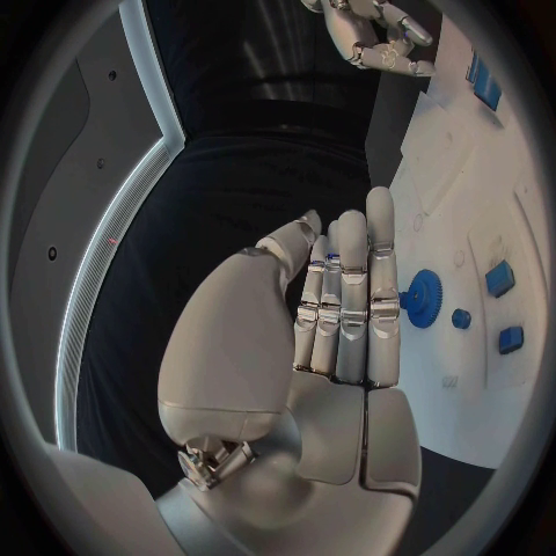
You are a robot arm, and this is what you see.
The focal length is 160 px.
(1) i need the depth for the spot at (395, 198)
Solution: Roughly 0.267 m.
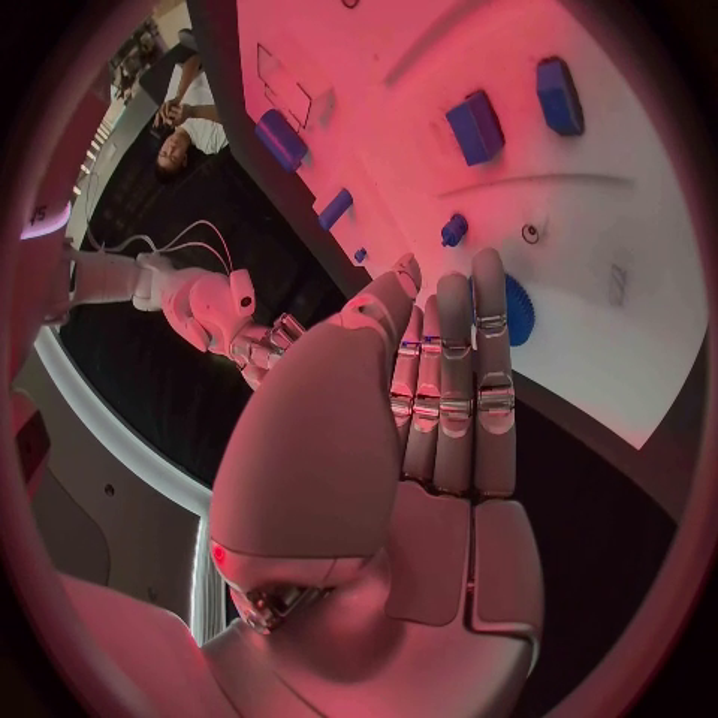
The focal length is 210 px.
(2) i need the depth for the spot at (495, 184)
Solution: Roughly 0.078 m.
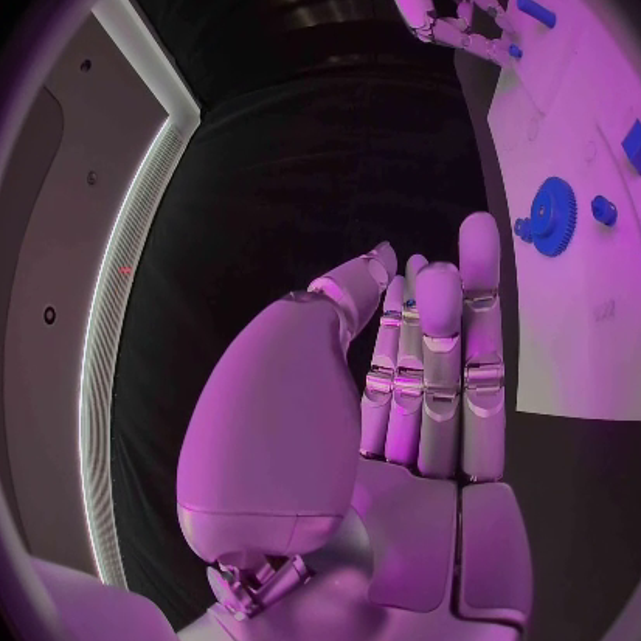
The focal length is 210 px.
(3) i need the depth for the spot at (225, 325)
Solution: Roughly 0.743 m.
